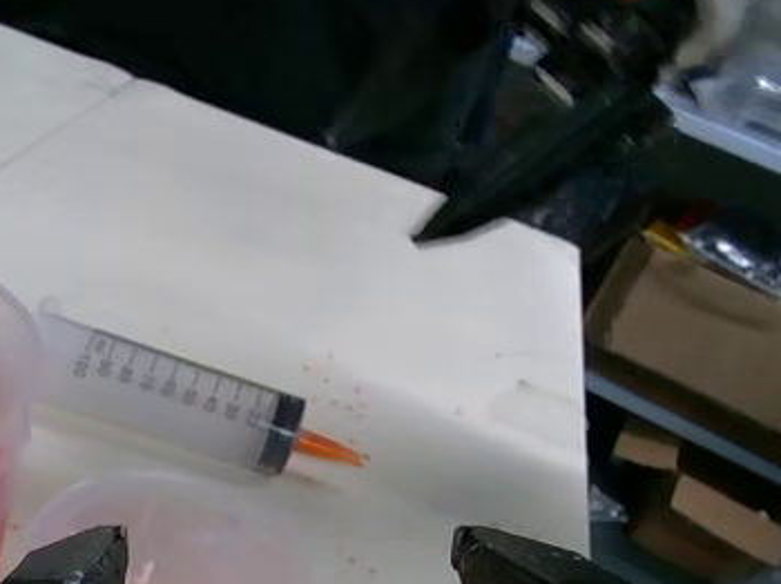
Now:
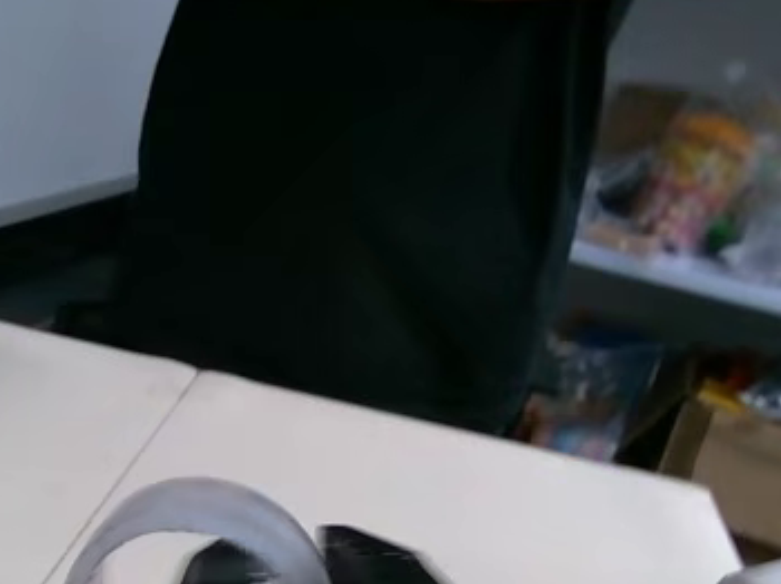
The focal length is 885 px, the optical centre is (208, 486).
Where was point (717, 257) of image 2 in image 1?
[690, 90]
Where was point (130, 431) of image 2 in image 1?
[54, 110]
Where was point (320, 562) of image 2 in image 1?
on the gripper
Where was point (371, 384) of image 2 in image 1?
[298, 121]
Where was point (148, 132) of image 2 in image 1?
out of view
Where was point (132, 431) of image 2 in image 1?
[56, 111]
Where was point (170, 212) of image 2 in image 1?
out of view
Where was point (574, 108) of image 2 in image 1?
out of view
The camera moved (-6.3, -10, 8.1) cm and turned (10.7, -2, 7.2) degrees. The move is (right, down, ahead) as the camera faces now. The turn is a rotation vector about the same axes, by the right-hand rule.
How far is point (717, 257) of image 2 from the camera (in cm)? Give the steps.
In image 1: (690, 90)
Lens distortion: too large to triangulate
Estimated depth ≈ 144.0 cm
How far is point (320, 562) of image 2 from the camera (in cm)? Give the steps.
In image 1: it moves with the camera, so can't triangulate
Estimated depth ≈ 8.5 cm
